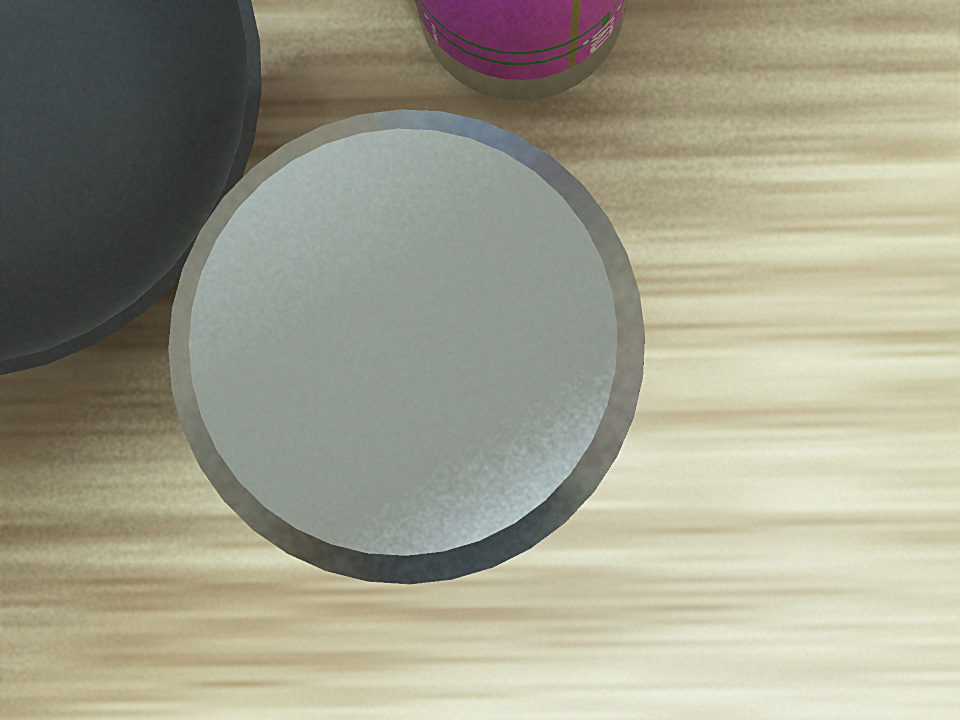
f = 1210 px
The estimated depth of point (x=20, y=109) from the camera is 292 mm.
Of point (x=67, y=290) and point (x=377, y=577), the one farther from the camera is point (x=67, y=290).
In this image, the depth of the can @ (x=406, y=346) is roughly 162 mm.
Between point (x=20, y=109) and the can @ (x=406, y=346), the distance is 175 mm.
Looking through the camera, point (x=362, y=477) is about 161 mm away.
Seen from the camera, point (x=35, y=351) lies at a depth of 257 mm.
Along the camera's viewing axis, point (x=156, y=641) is 281 mm out.
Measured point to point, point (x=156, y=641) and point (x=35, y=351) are 74 mm apart.
